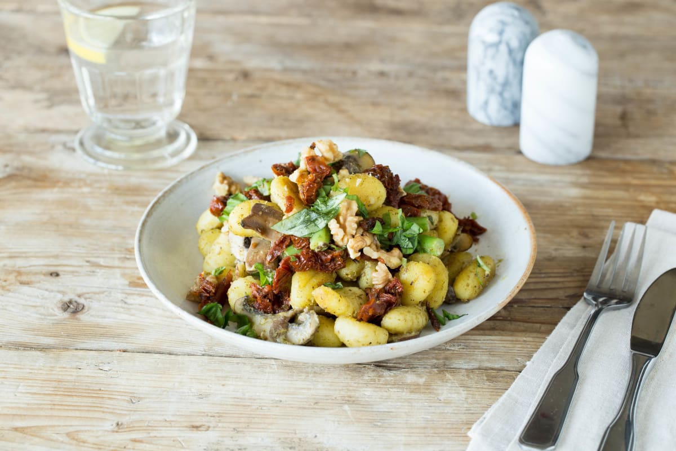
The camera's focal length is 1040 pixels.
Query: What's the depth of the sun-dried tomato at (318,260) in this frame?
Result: The depth is 54.8 cm.
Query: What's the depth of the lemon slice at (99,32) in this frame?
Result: The depth is 72.4 cm.
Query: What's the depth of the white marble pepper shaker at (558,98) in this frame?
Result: The depth is 73.8 cm.
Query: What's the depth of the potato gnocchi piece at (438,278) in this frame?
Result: The depth is 56.1 cm.
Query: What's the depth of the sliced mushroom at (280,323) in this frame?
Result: The depth is 53.6 cm.
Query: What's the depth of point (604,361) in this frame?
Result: The depth is 54.7 cm.
